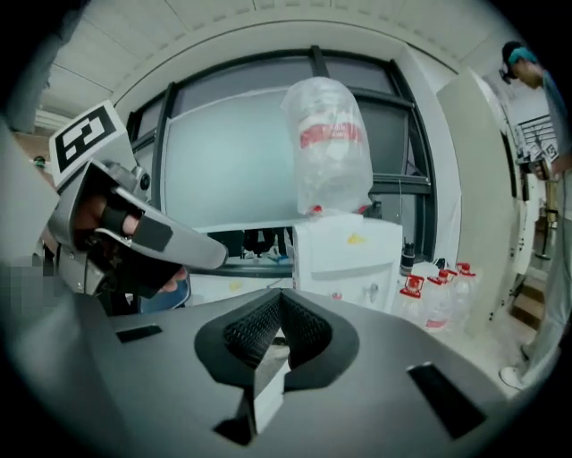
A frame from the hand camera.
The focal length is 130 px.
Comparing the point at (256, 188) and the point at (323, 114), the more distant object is the point at (256, 188).
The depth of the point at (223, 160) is 1.01 m.
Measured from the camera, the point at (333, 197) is 0.36 m away.
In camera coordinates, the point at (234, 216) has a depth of 1.07 m.
